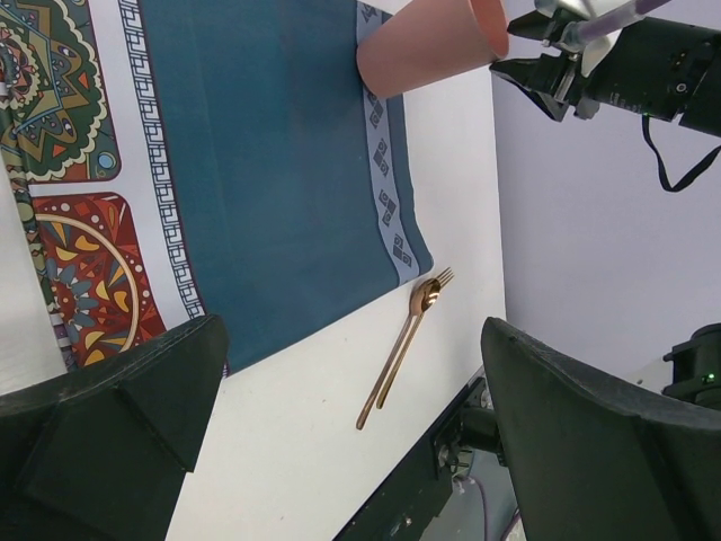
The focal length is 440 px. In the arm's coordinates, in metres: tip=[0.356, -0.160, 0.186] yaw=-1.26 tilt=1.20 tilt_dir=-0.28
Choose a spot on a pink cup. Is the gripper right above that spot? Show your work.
Pink cup: pixel (428, 45)
Where the gripper would land: (112, 300)
Offset right in the image ≈ 0.219 m
Offset up in the image ≈ 0.214 m
Image right, in the arm's axes = (cos(yaw), sin(yaw)) = (cos(-1.26), sin(-1.26)) = (0.306, -0.952)
Image up, in the arm's axes = (-sin(yaw), cos(yaw)) = (0.952, 0.306)
Move = offset right × image right + offset up × image up = 0.219 × (0.306, -0.952) + 0.214 × (0.952, 0.306) = (0.271, -0.143) m
Target = tip + move = (0.356, -0.160) + (0.271, -0.143) = (0.627, -0.303) m
Distance to move = √(0.271² + (-0.143)²) = 0.306 m
Lined up (within 0.02 m)? 0.306 ≥ 0.02, so no
